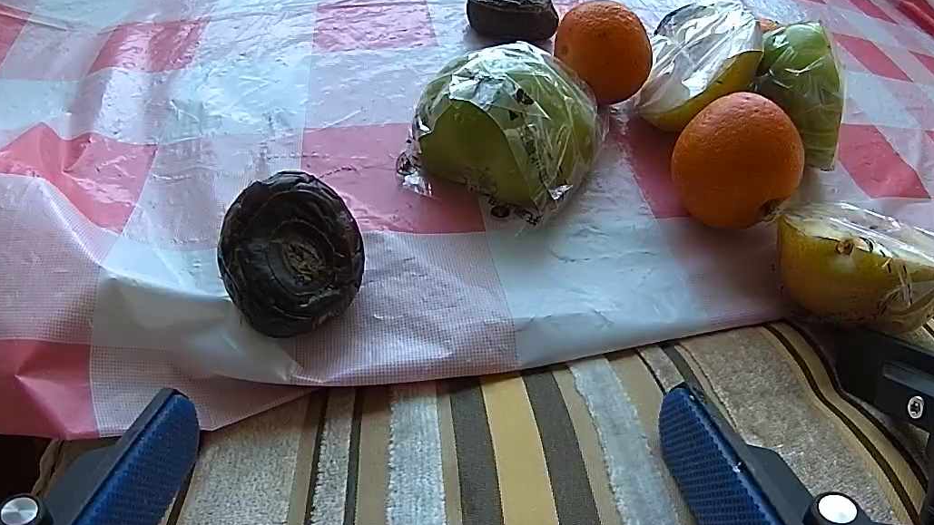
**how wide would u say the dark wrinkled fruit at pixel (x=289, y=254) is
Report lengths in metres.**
0.035 metres wide.

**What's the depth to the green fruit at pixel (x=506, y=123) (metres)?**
About 0.153 metres from the camera.

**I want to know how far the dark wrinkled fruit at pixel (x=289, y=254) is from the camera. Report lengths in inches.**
I'd estimate 5.2 inches.

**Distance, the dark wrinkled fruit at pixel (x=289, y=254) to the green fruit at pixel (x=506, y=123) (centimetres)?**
About 6.9 centimetres apart.

